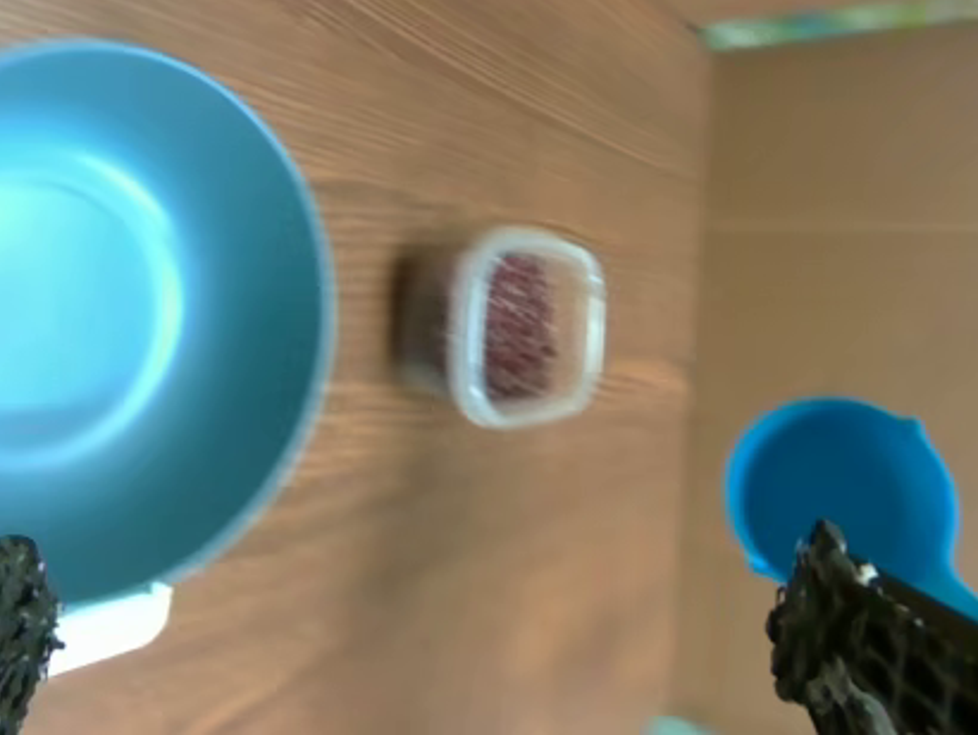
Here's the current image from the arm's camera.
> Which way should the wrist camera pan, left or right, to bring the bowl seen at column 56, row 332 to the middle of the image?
left
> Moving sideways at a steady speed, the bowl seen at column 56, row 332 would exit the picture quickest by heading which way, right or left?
left
